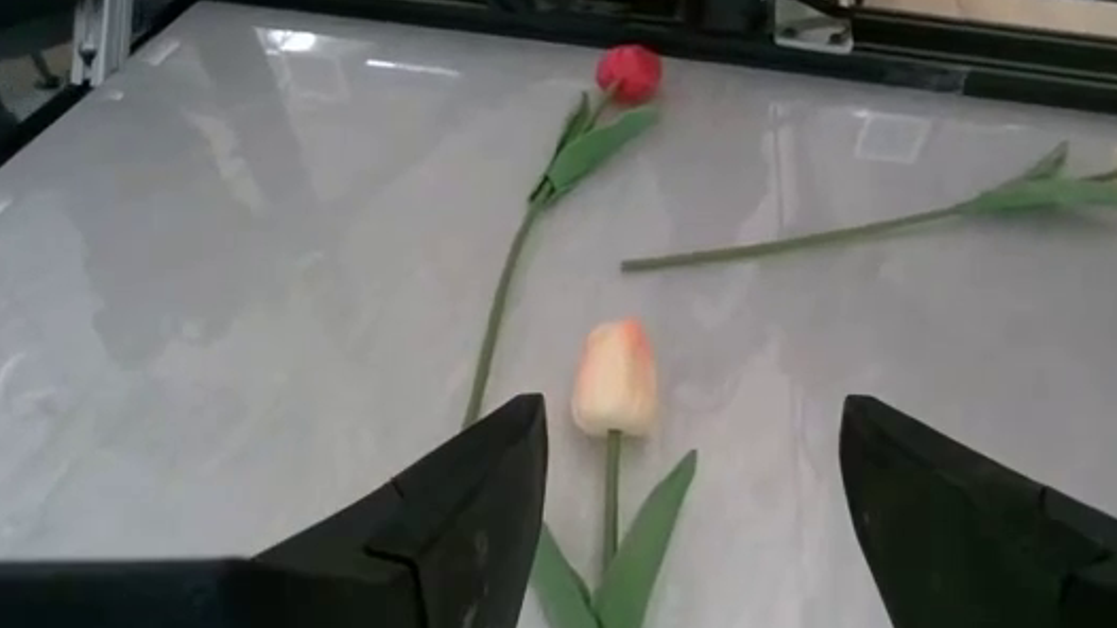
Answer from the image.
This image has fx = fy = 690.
Would the green leaf at (631, 576) take up more of the picture if it were relocated to the long leaf at (593, 147)'s position?
=> no
Imagine walking toward the camera from a point far beyond both objects along its line of sight. Which would you reach first, the long leaf at (593, 147) or the bloom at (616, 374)?
=> the long leaf
